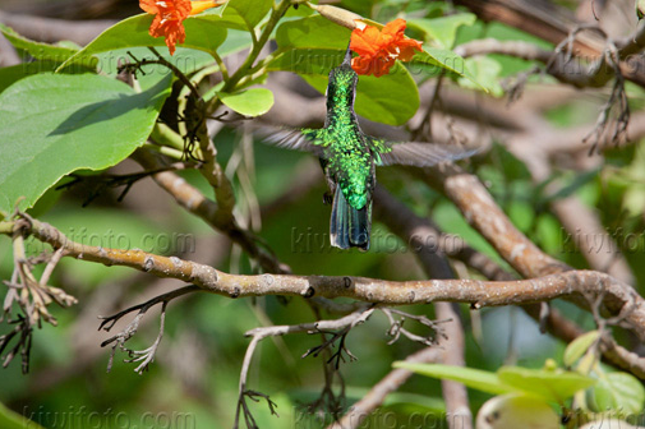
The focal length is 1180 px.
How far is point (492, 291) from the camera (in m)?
0.467
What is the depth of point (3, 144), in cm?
49.2
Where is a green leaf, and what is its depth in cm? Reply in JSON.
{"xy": [141, 37], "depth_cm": 49.0}
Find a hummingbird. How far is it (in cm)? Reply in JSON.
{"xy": [353, 158], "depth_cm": 52.7}
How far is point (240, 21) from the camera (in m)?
0.484
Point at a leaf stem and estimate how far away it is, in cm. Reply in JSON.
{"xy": [262, 38], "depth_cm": 48.7}
